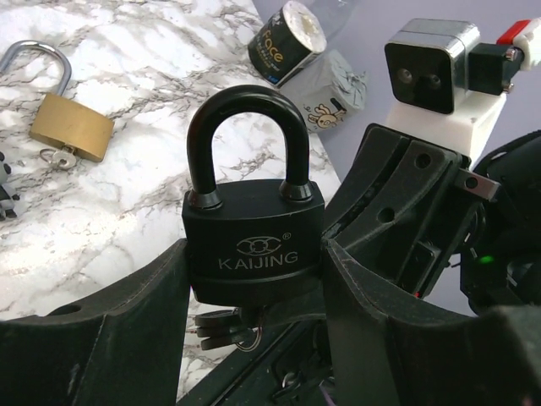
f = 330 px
Query: Judging by depth only, is point (x=113, y=125) nearer to the viewer than point (x=501, y=364)? Return a boolean.
Result: False
Query: Assess if point (x=5, y=243) is at a larger distance from the camera than point (x=265, y=223). Return a boolean.
Result: True
Query: Which sits further from the lens, point (x=55, y=72) or point (x=332, y=286)?
Result: Point (x=55, y=72).
Query: How much distance separates the camera from point (x=46, y=27)? Measure in cm. Spell it out.
Result: Thirty-six centimetres.
